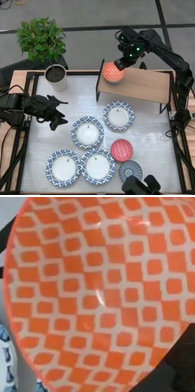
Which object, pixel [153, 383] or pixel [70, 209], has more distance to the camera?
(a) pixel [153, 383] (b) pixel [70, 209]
b
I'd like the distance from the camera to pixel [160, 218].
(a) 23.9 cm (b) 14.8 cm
b
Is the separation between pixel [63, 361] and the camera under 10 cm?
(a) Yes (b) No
b
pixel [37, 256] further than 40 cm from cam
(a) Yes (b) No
b
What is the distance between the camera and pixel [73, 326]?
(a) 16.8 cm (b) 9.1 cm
a
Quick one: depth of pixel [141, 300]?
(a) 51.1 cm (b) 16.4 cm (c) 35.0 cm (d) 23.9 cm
b
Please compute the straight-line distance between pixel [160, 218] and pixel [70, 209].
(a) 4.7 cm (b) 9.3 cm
a
